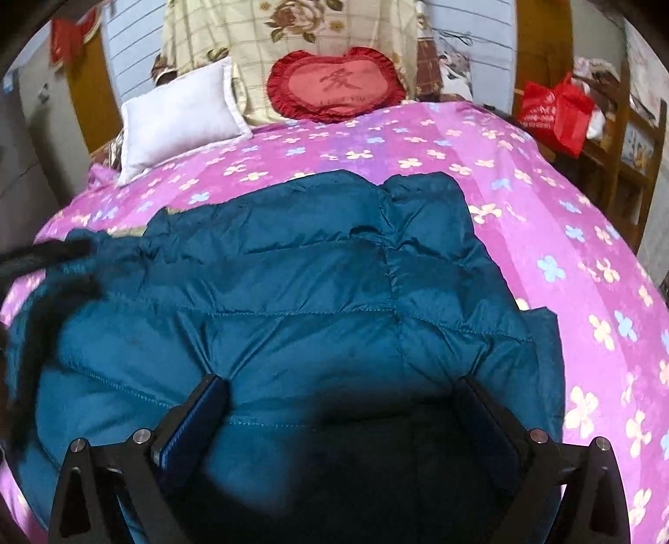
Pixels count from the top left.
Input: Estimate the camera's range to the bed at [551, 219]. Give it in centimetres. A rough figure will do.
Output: 28 cm
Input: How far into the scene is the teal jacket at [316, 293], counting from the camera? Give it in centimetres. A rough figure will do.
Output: 13 cm
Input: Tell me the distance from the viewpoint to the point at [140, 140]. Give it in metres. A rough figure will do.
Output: 0.59 m
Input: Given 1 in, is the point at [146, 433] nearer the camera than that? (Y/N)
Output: N
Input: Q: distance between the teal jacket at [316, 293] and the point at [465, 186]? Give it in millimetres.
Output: 309 mm
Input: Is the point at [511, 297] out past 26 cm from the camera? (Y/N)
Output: N
